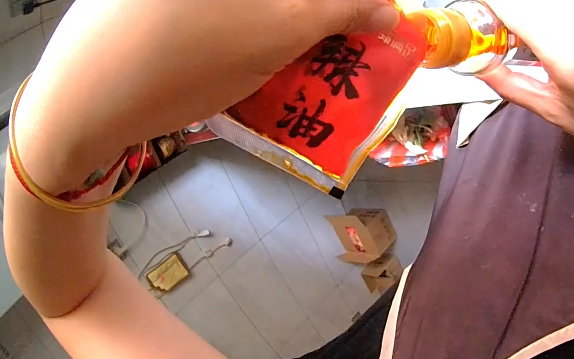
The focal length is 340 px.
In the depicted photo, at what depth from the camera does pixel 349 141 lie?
145 mm

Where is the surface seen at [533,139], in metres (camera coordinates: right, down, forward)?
(0.214, -0.036, 0.244)

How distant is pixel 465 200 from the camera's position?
0.830ft

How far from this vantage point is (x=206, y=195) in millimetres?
1499

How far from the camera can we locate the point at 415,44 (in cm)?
13.4

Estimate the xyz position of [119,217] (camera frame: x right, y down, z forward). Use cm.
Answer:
(-65.9, 13.9, 120.9)

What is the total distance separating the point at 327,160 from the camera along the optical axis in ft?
0.47

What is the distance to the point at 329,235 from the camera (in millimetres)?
1928

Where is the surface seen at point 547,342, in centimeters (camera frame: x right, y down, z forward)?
(12.5, 8.8, 12.3)

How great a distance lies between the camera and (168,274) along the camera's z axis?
1334mm

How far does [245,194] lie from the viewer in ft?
5.41

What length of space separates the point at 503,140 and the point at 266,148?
0.831 feet

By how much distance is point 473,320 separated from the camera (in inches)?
6.60
